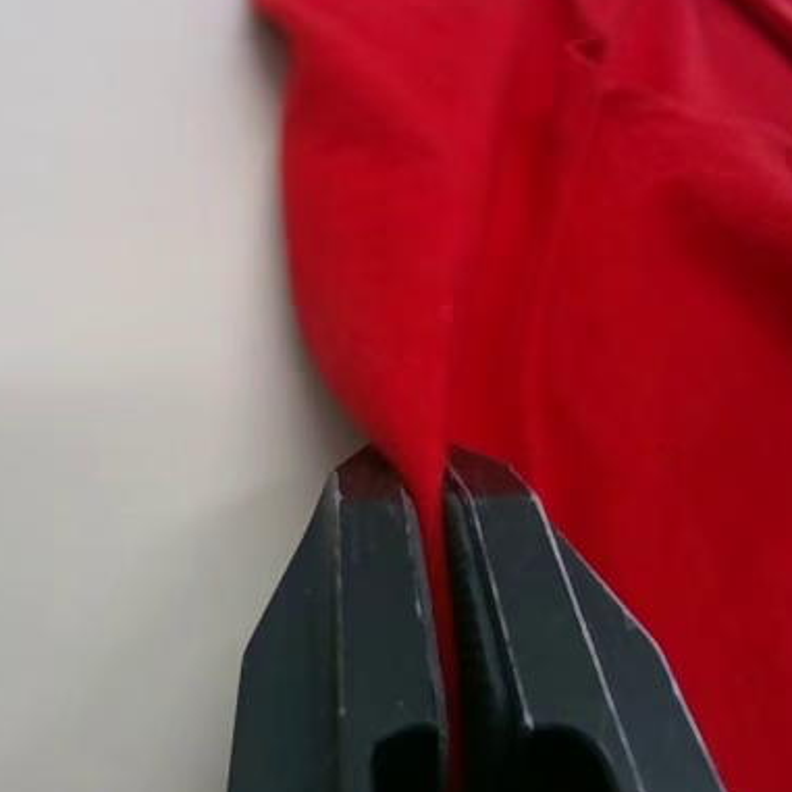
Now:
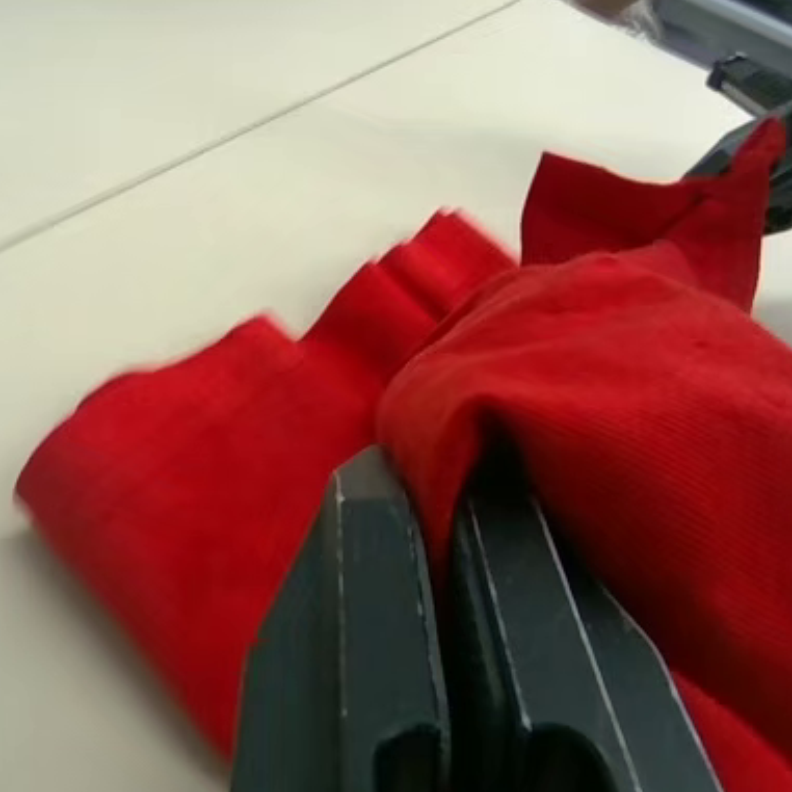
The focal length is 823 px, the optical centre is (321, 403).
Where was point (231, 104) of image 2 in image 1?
out of view
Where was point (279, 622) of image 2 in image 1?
on the gripper
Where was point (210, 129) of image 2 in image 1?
out of view
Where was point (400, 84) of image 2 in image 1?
out of view
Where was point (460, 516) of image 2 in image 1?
on the gripper
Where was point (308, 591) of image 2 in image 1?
on the gripper
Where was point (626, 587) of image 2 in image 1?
on the gripper
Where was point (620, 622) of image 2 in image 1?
on the gripper
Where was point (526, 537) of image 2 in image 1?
on the gripper
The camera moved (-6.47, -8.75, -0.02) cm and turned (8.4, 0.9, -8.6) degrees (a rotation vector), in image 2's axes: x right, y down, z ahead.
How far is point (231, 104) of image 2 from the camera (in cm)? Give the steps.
In image 1: out of view, so can't triangulate
Depth by eye ≈ 27.6 cm
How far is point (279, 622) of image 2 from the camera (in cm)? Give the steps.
In image 1: it moves with the camera, so can't triangulate
Depth by eye ≈ 6.4 cm
